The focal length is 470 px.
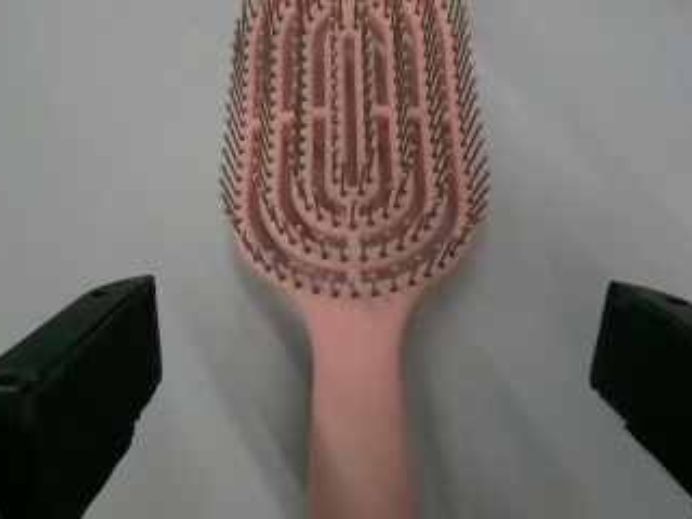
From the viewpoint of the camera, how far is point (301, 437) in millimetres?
126

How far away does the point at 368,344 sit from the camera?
11.1 centimetres

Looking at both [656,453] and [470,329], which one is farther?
[470,329]

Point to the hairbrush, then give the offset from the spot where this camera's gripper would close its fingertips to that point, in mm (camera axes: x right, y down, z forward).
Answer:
[353, 163], offset (-2, -34, 21)

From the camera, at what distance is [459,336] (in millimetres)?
133

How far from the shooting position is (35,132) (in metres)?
0.154

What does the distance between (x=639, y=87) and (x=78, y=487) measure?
18.2 centimetres

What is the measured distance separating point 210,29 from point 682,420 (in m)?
0.172

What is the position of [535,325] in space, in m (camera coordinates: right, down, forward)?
(0.053, 0.018, 0.133)

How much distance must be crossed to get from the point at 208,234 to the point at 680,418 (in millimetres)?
120

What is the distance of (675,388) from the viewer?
0.245 feet

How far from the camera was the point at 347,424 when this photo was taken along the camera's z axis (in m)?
0.105

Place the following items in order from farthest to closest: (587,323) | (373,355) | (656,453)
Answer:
(587,323) > (373,355) > (656,453)

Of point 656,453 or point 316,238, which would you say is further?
point 316,238

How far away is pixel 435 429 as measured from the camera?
0.126 meters

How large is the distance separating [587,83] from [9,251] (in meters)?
0.192

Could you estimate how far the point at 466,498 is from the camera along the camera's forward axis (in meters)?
0.121

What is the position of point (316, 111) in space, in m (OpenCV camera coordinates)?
(-0.009, -0.044, 0.139)
